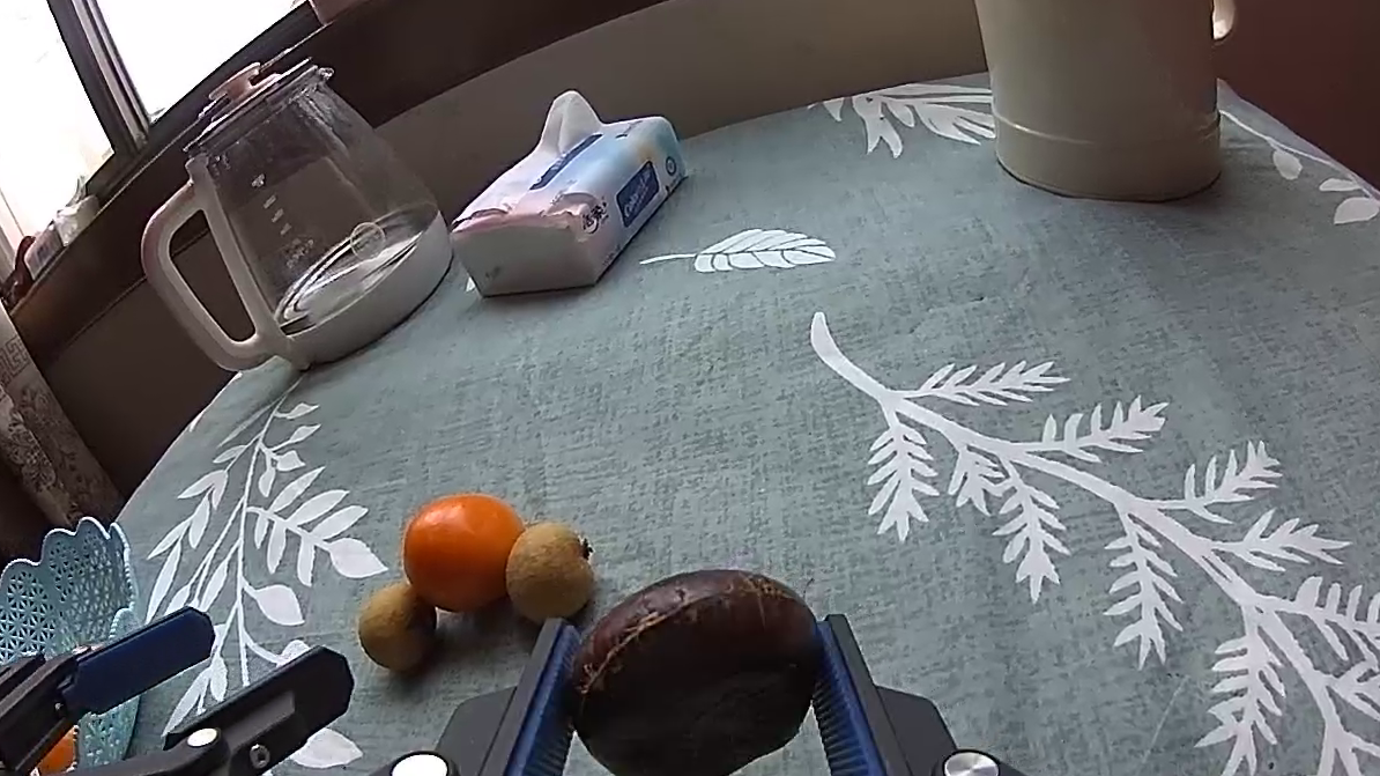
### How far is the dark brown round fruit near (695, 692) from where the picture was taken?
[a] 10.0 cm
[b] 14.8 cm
[a] 10.0 cm

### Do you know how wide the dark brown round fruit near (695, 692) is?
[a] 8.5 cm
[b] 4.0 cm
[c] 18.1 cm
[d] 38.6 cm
[b] 4.0 cm

